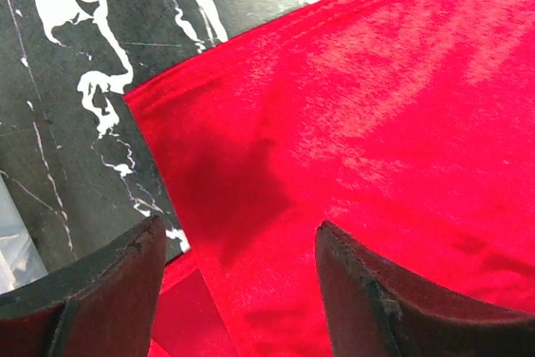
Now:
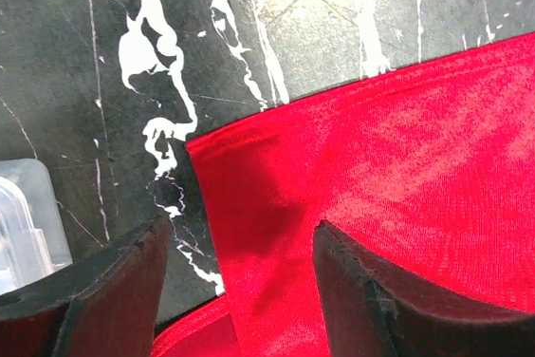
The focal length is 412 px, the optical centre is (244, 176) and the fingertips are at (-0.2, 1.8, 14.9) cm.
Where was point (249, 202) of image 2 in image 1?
[201, 152]
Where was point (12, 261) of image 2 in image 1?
out of view
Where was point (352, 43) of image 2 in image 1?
out of view
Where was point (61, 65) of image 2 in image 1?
out of view
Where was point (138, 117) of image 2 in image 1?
[69, 72]
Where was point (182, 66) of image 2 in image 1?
[107, 12]
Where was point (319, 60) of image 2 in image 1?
out of view
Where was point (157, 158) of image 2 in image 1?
[97, 114]
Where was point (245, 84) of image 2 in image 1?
[177, 24]
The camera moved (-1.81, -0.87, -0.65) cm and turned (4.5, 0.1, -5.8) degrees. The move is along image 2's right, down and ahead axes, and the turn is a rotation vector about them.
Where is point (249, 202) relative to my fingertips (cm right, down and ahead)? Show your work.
Same point in image 1: (201, 152)
Lens distortion: small
Corrected for the turn = (201, 152) rotated by (-4.5, -0.1, 5.8) degrees = (201, 180)
Parallax in x = 201 − 249 = -48 px
Pixels from centre = 201 − 244 = -43 px
Depth = (focal length × move right − pixels from centre × move ahead) ÷ parallax = (412 × (-1.81) − (-43) × (-0.65)) ÷ (-48) = (-745.72 − 27.95) ÷ (-48) = -773.67 ÷ (-48) = 16.1 cm
Right of the camera = (x − centre x) × depth ÷ focal length = (249 − 244) × 16.1 ÷ 412 = 0.2 cm
Down from the camera = (y − centre y) × depth ÷ focal length = (202 − 176) × 16.1 ÷ 412 = 1.0 cm
Offset = (right, down, depth) − fingertips = (0.2, 1.0, 16.1) − (-0.2, 1.8, 14.9) = (0.4, -0.8, 1.2) cm
Between the fingers? maybe
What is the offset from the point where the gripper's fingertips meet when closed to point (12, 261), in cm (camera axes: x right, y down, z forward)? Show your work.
Same point in image 1: out of view, so can't triangulate
Estimated depth ≈ 15.5 cm
Right of the camera = (x − centre x) × depth ÷ focal length = (12 − 244) × 15.5 ÷ 412 = -8.7 cm
Down from the camera = (y − centre y) × depth ÷ focal length = (261 − 176) × 15.5 ÷ 412 = 3.2 cm
Offset = (right, down, depth) − fingertips = (-8.7, 3.2, 15.5) − (-0.2, 1.8, 14.9) = (-8.5, 1.4, 0.6) cm
Between the fingers? no
